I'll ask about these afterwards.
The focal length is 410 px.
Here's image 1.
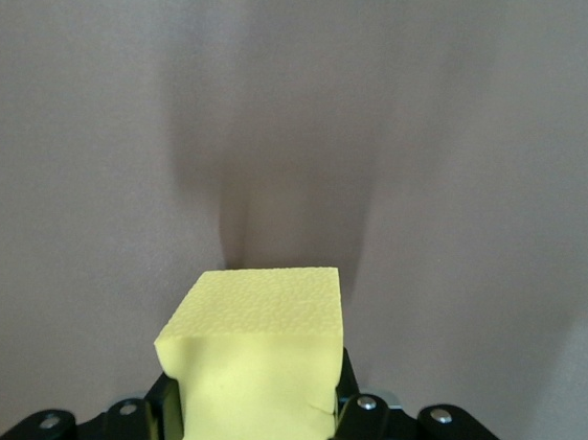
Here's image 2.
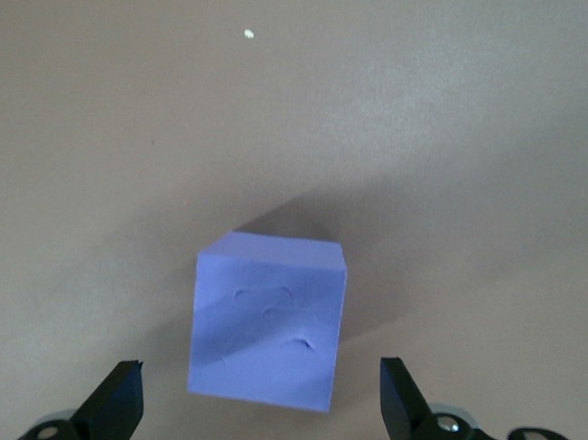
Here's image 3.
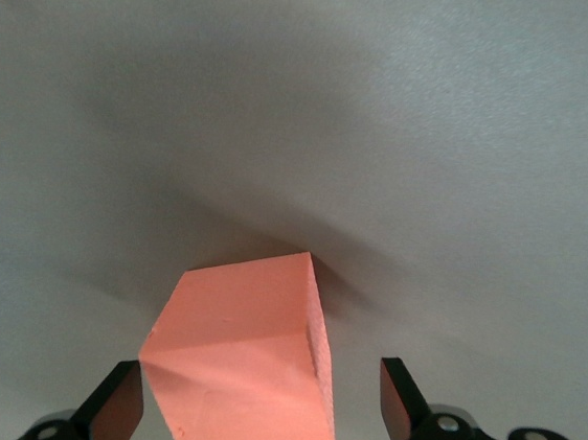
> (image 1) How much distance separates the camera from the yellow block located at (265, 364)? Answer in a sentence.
The estimated depth of the yellow block located at (265, 364) from the camera is 4.7 in.
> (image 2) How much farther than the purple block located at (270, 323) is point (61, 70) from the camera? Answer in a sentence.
Point (61, 70) is farther from the camera than the purple block located at (270, 323) by 2.1 in.
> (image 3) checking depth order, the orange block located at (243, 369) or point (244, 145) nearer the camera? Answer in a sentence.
Of the orange block located at (243, 369) and point (244, 145), the camera is closer to the orange block located at (243, 369).
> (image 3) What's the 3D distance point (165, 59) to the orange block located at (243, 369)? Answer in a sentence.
As the crow flies, point (165, 59) to the orange block located at (243, 369) is 4.8 in.
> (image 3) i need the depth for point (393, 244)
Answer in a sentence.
The distance between the lens and point (393, 244) is 7.2 in.
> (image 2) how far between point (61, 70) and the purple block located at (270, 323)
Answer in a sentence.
As the crow flies, point (61, 70) to the purple block located at (270, 323) is 7.0 in.
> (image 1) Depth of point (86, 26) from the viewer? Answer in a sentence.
The camera is separated from point (86, 26) by 6.4 in.
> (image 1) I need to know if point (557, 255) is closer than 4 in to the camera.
no
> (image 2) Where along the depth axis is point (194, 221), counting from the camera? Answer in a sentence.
The scene depth at point (194, 221) is 8.6 in.
